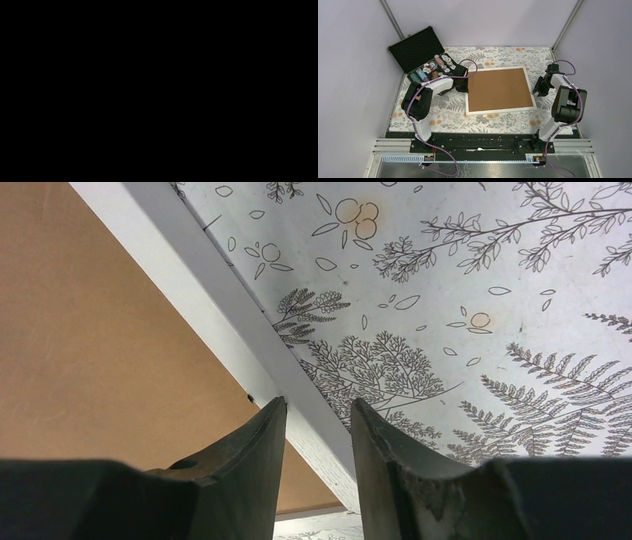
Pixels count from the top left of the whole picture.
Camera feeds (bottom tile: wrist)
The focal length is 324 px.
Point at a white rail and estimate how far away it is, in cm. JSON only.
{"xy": [186, 280], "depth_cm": 12.7}
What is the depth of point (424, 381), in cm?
16.1
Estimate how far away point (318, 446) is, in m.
0.17
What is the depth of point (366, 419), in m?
0.11
